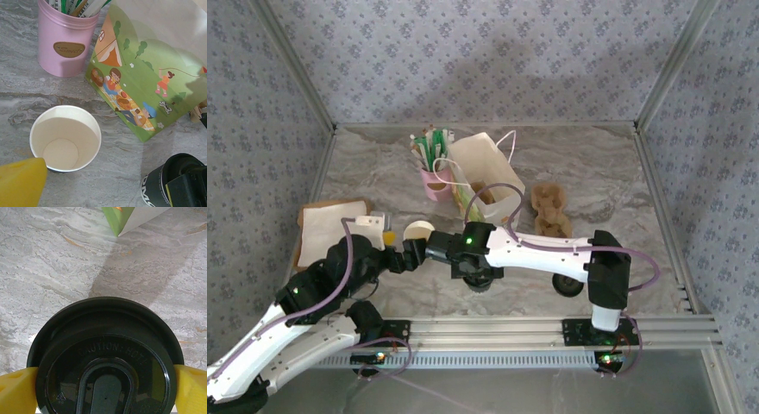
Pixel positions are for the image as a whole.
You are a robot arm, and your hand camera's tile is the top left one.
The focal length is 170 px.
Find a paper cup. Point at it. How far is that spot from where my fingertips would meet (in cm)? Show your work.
Where the fingertips would meet: at (130, 167), depth: about 9.3 cm
Paper cup: at (66, 138), depth: about 31.1 cm
Forward = object depth - fingertip depth = 31.1 - 9.3 = 21.8 cm
Right of the fingertips: about -11.5 cm
Down from the fingertips: about 2.8 cm
Distance = sqrt(forward^2 + right^2 + down^2) = sqrt(21.8^2 + (-11.5)^2 + 2.8^2) = 24.8 cm
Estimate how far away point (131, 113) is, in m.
0.357
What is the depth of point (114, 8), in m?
0.263
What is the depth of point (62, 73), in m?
0.374
